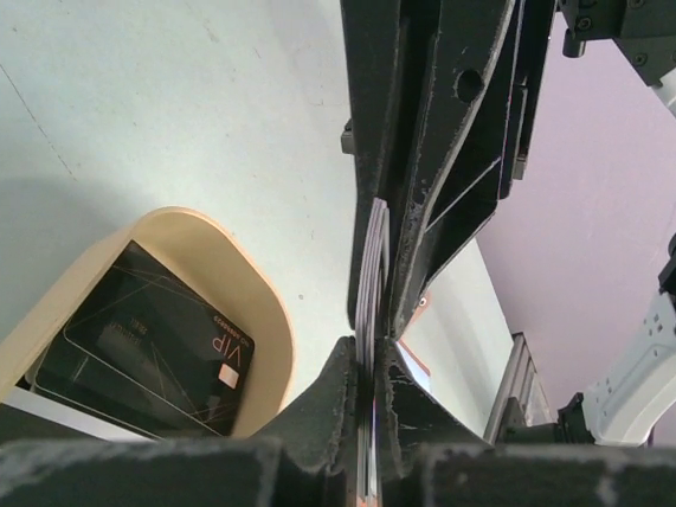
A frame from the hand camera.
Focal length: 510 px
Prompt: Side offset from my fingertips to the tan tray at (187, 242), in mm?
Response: left by 82 millimeters

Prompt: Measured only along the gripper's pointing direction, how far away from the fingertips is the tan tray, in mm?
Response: 81 millimeters

